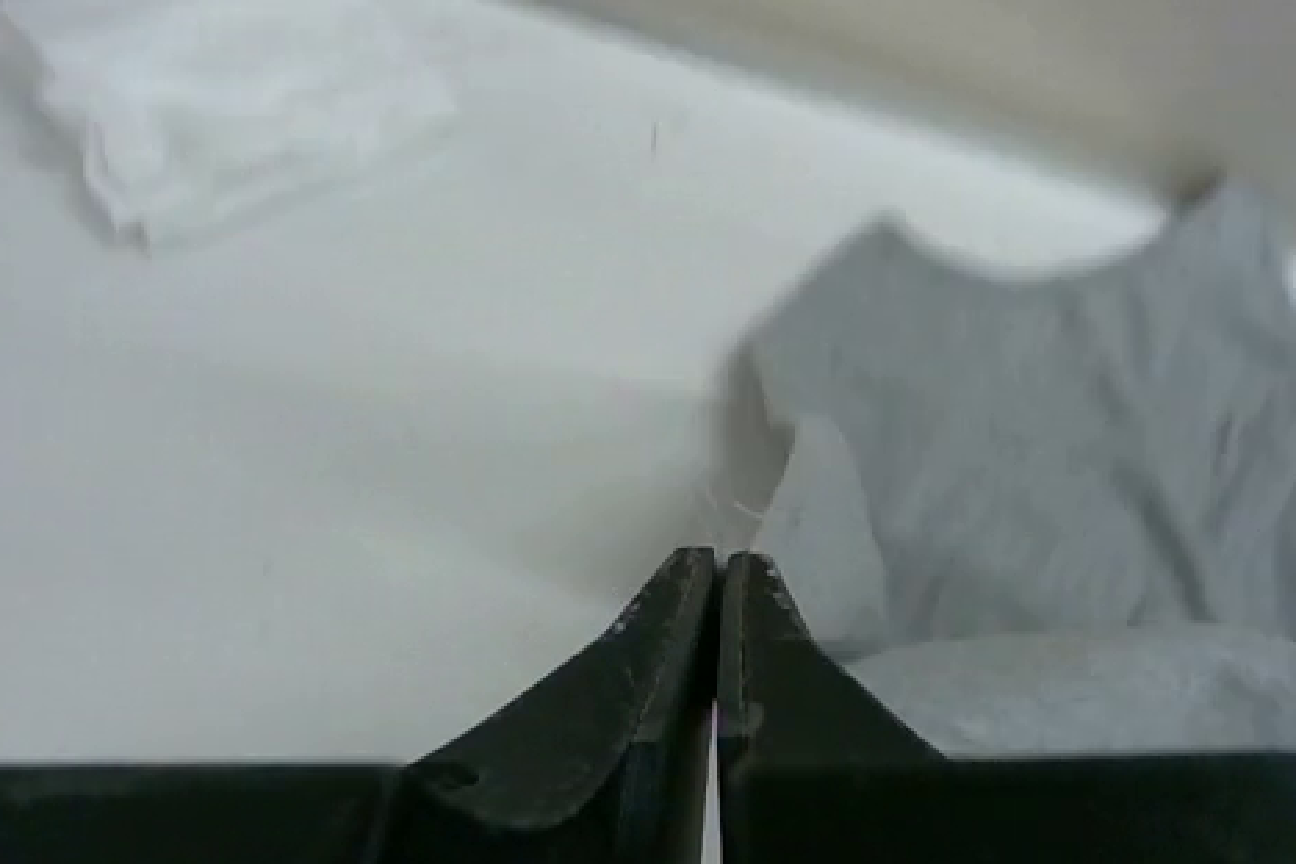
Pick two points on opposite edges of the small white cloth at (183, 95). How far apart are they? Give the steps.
Real span: about 16.1 cm
Endpoints: (56, 123), (413, 47)
Span in pixels = sqrt((413 - 56)^2 + (123 - 47)^2) = 365 px
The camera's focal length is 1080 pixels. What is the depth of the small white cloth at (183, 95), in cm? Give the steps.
Depth = focal length * real span / span in pixels = 1080 * 16.1 / 365 = 47.6 cm
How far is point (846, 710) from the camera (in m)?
0.090
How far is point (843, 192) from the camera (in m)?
0.571
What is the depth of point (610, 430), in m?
0.469
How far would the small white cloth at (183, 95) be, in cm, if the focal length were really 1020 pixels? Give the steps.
Depth = focal length * real span / span in pixels = 1020 * 16.1 / 365 = 45.0 cm
